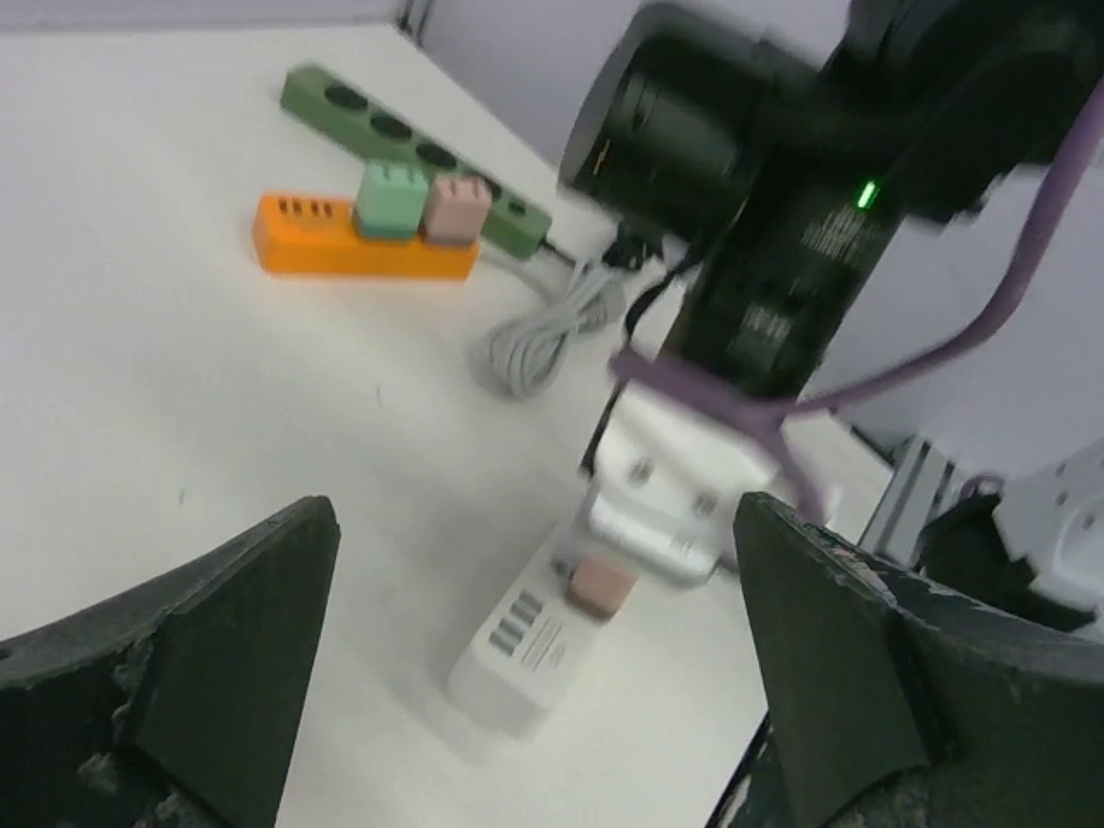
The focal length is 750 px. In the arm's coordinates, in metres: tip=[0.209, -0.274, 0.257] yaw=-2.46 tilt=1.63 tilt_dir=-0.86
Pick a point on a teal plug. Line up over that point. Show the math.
Teal plug: pixel (394, 194)
Going straight down, the gripper lands at: (307, 826)
Offset right in the image ≈ -0.032 m, ignoring height (the point only appears right of the landing spot because of the viewpoint)
Offset up in the image ≈ 0.358 m
Image right, in the arm's axes = (cos(yaw), sin(yaw)) = (cos(-2.46), sin(-2.46)) = (-0.777, -0.630)
Image up, in the arm's axes = (-sin(yaw), cos(yaw)) = (0.630, -0.777)
Move = offset right × image right + offset up × image up = -0.032 × (-0.777, -0.630) + 0.358 × (0.630, -0.777) = (0.250, -0.258) m
Goal = tip + move = (0.209, -0.274) + (0.250, -0.258) = (0.459, -0.532) m
Length of the move = √(0.250² + (-0.258)²) = 0.359 m
Lined up before moving (within 0.02 m)? 0.359 ≥ 0.02, so no
